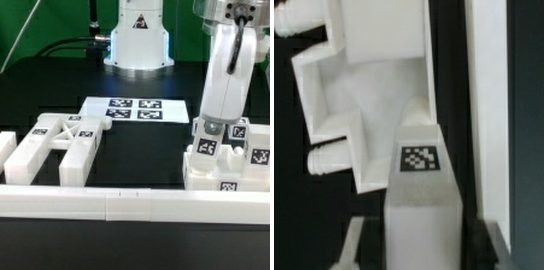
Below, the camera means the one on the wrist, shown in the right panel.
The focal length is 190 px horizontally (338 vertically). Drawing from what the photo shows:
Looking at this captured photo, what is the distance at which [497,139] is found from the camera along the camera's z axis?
137 mm

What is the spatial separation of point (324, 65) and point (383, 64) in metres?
0.048

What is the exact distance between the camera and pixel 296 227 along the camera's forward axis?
0.211 metres

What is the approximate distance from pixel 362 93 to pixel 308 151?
0.233 feet

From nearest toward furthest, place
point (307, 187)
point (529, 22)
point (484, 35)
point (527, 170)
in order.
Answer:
point (484, 35) → point (529, 22) → point (527, 170) → point (307, 187)

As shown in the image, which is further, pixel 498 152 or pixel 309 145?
pixel 309 145

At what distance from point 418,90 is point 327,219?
0.431 feet

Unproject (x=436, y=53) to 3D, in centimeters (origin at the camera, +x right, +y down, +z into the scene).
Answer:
(2.1, -3.7, 15.6)

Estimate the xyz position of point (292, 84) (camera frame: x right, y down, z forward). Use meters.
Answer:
(-0.107, -0.024, 0.174)

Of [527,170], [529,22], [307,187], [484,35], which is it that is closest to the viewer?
[484,35]

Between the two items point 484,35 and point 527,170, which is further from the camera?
point 527,170

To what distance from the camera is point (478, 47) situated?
0.406 feet

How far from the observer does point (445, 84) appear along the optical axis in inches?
6.39

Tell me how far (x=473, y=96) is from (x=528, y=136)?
0.067m

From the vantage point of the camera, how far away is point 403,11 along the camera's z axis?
0.118 meters

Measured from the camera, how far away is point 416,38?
0.121 meters

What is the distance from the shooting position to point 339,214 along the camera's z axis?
0.664 ft

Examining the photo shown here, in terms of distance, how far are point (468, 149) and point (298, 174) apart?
0.169m

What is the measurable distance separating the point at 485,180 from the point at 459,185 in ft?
0.132

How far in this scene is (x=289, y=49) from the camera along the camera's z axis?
166mm

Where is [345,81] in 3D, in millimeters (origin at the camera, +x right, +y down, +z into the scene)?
(-55, -24, 161)

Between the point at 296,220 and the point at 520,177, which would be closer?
the point at 520,177

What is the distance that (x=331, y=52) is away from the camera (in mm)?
133
